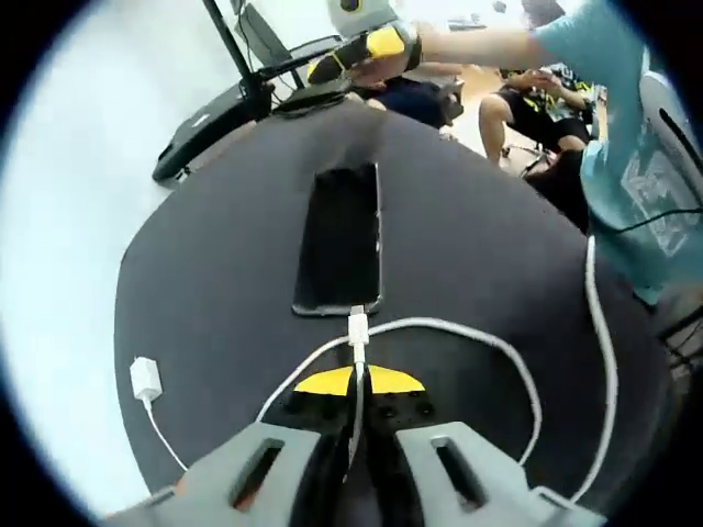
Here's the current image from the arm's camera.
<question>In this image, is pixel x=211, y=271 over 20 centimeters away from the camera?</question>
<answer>Yep.</answer>
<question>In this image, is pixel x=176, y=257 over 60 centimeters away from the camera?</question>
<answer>Nope.</answer>
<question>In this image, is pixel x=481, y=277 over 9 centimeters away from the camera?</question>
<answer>Yep.</answer>
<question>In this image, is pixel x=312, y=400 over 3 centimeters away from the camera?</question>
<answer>Yep.</answer>
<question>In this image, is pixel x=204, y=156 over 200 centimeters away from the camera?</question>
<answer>Nope.</answer>
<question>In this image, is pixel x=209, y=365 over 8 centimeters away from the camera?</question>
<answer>Yep.</answer>
